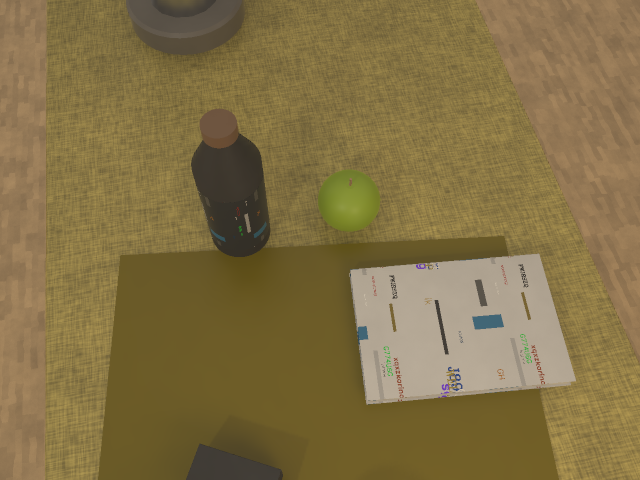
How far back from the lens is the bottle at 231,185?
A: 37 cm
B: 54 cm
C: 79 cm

B

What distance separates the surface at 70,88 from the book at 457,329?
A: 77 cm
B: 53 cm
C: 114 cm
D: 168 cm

B

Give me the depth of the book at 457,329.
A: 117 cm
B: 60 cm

B

